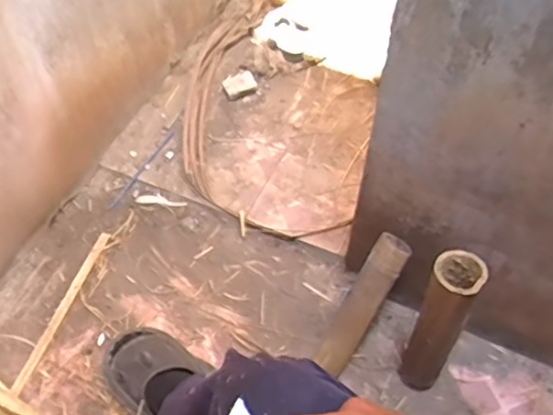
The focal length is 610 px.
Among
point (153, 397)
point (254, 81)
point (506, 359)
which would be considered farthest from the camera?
point (254, 81)

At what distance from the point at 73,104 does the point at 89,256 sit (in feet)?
0.953

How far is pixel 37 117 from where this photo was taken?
1.067m

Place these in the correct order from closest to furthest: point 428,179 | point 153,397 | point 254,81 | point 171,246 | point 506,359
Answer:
1. point 428,179
2. point 153,397
3. point 506,359
4. point 171,246
5. point 254,81

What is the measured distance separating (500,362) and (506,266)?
22.3 cm

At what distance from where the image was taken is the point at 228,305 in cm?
110.7

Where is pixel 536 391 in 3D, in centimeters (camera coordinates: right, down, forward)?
(42.6, 30.2, 101.0)

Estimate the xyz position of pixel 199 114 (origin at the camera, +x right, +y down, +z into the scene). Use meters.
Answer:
(-0.172, -0.206, 1.347)

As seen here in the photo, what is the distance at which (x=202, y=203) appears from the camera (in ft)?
4.020

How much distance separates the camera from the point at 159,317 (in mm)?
1092

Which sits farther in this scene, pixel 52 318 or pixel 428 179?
pixel 52 318

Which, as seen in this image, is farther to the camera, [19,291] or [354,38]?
[354,38]

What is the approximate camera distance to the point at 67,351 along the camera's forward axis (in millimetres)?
1053

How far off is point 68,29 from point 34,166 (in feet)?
0.826

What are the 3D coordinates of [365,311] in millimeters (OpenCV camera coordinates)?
(141, 165, 968)

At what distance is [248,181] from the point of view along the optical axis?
4.114 feet

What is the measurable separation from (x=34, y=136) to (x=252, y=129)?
46.4 cm

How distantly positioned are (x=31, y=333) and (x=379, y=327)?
24.31 inches

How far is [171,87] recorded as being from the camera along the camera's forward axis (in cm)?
140.1

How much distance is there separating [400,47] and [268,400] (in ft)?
1.410

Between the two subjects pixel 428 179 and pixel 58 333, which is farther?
pixel 58 333

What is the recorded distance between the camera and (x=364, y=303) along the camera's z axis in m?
0.964

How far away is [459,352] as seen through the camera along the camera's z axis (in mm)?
1048
